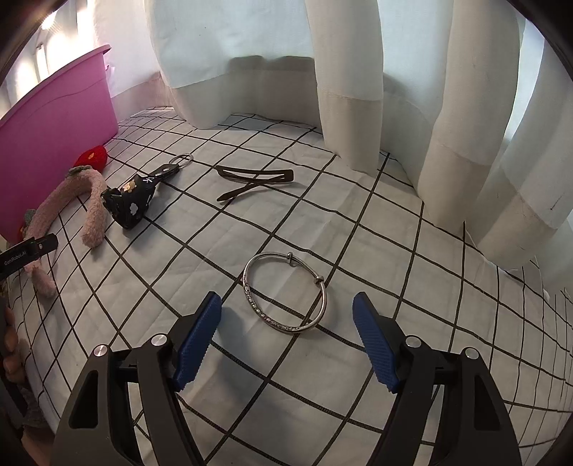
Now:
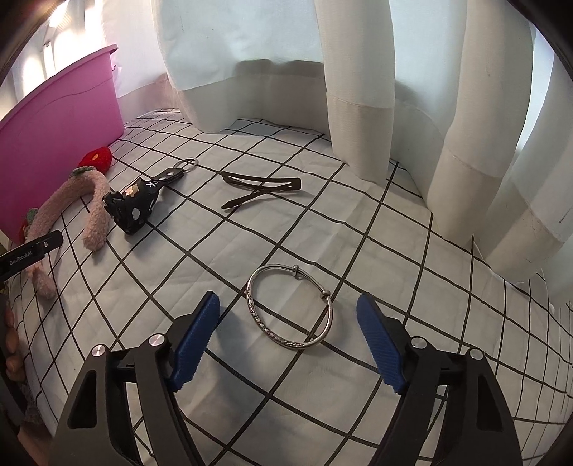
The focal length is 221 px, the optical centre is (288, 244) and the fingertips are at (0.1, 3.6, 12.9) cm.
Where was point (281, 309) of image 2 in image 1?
[276, 295]
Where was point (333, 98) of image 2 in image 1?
[323, 92]
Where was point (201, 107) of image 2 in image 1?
[194, 103]
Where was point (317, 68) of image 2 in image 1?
[308, 63]
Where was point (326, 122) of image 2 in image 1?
[317, 116]
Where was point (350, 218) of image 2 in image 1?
[342, 207]
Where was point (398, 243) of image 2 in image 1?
[389, 231]
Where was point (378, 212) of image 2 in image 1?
[369, 201]
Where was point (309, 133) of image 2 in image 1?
[301, 127]
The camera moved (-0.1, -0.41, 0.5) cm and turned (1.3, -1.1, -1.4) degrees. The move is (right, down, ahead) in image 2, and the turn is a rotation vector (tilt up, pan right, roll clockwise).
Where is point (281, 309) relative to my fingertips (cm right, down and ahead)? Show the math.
Match in image 1: (276, 295)
Lens distortion: small
Without the rotation = (276, 295) rotated by (-1.3, 1.1, 1.4) degrees = (279, 300)
Parallax in y = 300 − 309 = -9 px, too small to triangulate
Estimated depth ≈ 11.9 cm
Right of the camera = (x − centre x) × depth ÷ focal length = (281 − 288) × 11.9 ÷ 221 = -0.4 cm
Down from the camera = (y − centre y) × depth ÷ focal length = (309 − 244) × 11.9 ÷ 221 = 3.5 cm
From the fingertips = (right, down, depth) − fingertips = (-0.4, 3.5, 11.9) − (0.1, 3.6, 12.9) = (-0.5, -0.1, -1.0) cm
If I closed now, would that point be between the fingertips? yes
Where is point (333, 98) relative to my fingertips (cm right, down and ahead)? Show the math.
Match in image 1: (323, 92)
Lens distortion: too large to triangulate
Estimated depth ≈ 14.9 cm
Right of the camera ≈ 3.7 cm
Down from the camera ≈ -12.0 cm
From the fingertips = (right, down, depth) − fingertips = (3.7, -12.0, 14.9) − (0.1, 3.6, 12.9) = (3.6, -15.6, 2.0) cm
If I closed now, would that point be between the fingertips? no
